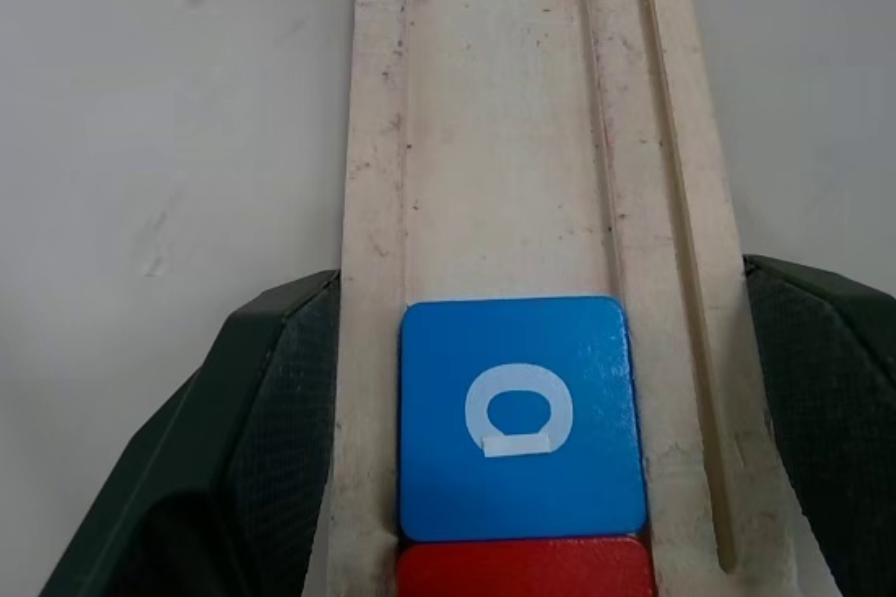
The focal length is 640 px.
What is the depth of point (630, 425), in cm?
8.6
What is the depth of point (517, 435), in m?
0.086
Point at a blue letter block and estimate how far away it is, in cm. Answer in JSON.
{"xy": [524, 417], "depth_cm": 8.7}
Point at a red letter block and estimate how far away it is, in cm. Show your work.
Position in the image: (527, 589)
Endpoints: (397, 587), (649, 587)
Apparent span = 649 - 397 = 252 px
True span ~ 3.1 cm
Depth = focal length * true span / apparent span = 640 * 3.1 / 252 = 7.9 cm
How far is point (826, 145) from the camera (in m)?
0.111
